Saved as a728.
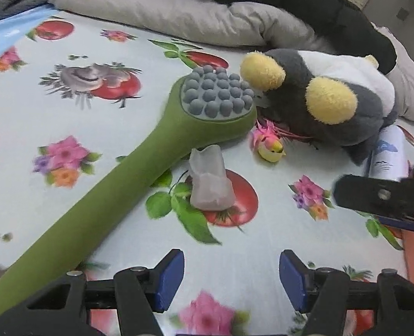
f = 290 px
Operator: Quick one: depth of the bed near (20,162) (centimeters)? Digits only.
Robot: 21.4
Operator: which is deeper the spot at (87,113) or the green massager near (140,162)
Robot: spot at (87,113)
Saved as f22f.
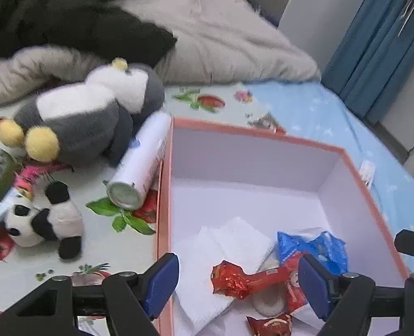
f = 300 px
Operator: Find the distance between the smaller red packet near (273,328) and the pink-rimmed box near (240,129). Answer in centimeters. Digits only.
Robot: 29.3
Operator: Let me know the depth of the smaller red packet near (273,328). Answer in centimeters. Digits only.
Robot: 32.5
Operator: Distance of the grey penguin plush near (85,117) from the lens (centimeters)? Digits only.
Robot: 41.9
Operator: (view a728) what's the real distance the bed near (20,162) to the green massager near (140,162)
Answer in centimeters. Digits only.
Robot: 11.0
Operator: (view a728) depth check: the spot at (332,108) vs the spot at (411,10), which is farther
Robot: spot at (411,10)
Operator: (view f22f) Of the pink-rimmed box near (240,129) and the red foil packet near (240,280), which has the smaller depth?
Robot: red foil packet
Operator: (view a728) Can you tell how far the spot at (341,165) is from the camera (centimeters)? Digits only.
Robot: 37.0
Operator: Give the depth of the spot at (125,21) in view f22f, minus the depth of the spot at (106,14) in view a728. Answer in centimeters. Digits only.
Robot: 13.7
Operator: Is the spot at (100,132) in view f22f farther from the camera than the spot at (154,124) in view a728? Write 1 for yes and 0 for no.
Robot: 1
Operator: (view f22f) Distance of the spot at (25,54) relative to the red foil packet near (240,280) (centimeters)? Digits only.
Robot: 60.6
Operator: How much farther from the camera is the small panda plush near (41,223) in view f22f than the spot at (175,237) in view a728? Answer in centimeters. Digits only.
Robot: 12.4
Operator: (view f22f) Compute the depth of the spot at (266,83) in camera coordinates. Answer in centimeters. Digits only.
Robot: 89.5
